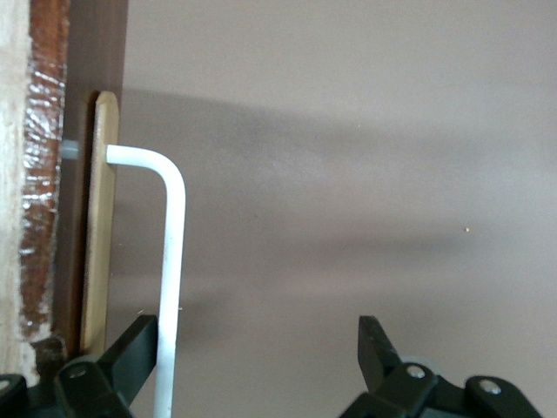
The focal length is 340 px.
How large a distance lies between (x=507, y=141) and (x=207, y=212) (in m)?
0.350

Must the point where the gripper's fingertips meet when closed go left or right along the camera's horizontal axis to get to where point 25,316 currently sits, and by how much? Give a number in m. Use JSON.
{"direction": "left", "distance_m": 0.071}

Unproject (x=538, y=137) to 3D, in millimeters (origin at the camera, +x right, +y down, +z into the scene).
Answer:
(308, -90, 400)

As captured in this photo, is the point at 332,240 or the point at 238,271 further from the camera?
the point at 332,240

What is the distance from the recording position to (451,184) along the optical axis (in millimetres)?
368

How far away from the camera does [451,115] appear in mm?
365

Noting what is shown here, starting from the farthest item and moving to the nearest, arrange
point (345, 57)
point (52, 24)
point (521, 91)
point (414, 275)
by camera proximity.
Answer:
point (521, 91) > point (414, 275) > point (345, 57) > point (52, 24)

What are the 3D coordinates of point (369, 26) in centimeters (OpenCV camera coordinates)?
(8.9, -18.7, 33.6)

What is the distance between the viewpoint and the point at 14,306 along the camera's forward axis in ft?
0.344

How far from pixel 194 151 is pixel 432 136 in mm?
249

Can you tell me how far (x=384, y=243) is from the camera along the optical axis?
34.7 centimetres

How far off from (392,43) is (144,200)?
0.288 meters

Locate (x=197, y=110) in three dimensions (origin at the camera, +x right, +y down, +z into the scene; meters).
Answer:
(-0.073, -0.089, 0.293)

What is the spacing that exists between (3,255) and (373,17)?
36.1cm

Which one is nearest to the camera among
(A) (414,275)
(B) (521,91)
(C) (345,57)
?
(C) (345,57)

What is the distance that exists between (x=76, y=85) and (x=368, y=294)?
0.307 meters

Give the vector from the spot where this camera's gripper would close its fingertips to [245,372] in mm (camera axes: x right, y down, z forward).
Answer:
(-22, 86, 147)

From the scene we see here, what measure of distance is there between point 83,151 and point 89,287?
0.053m

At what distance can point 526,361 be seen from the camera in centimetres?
40.5

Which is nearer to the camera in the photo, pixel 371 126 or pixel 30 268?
pixel 30 268

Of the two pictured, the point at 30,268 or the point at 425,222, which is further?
the point at 425,222

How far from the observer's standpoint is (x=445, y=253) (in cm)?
36.8

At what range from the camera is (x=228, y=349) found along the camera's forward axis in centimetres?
30.6

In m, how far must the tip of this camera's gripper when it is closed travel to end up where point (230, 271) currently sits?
0.146

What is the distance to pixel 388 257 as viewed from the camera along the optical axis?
349mm

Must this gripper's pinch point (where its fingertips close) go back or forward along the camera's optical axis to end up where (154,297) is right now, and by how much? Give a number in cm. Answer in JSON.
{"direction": "forward", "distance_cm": 12.4}

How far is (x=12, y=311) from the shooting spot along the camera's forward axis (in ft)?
0.344
